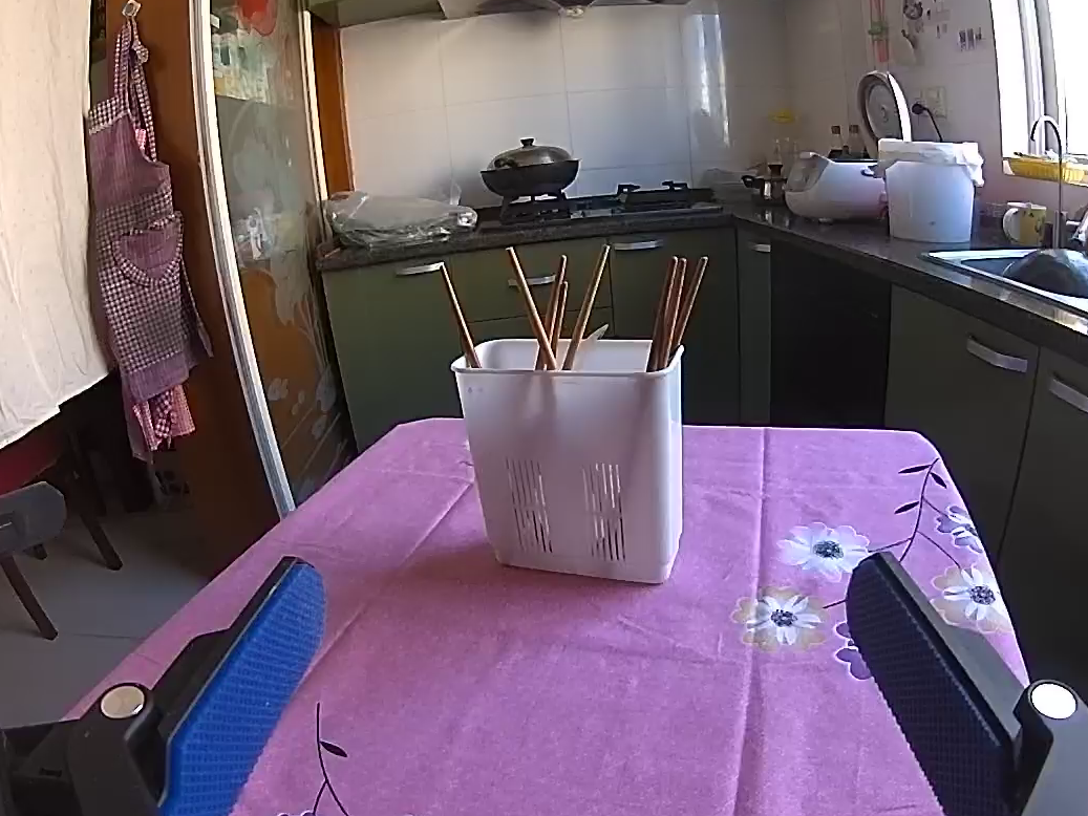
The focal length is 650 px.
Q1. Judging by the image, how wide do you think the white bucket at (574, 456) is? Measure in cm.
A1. Approx. 14.0 cm.

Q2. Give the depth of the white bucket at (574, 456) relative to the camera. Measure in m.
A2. Approx. 0.409 m.

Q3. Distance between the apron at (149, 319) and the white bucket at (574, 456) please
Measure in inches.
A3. Approx. 50.0 in.

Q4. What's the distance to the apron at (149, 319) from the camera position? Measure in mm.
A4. Approx. 1217 mm.

